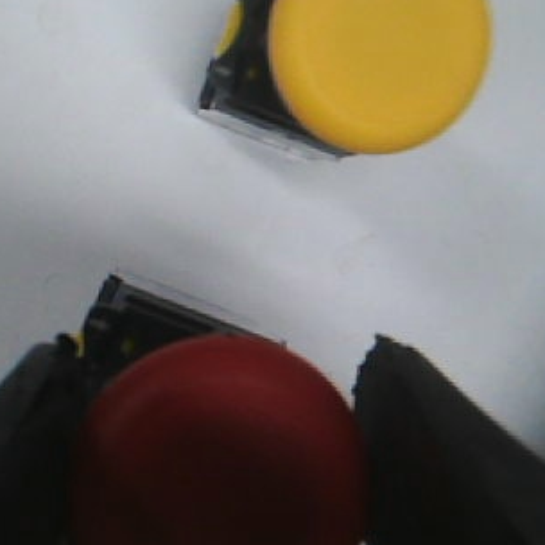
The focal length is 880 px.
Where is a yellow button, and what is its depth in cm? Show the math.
Location: (377, 20)
Edges: (269, 38), (490, 38)
Apparent size = 490 - 269 = 221 px
Real size ≈ 3.8 cm
Distance = focal length * real size / apparent size = 880 * 3.8 / 221 = 15.1 cm
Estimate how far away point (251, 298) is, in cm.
22.1
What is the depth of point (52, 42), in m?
0.209
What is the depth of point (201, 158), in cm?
21.7
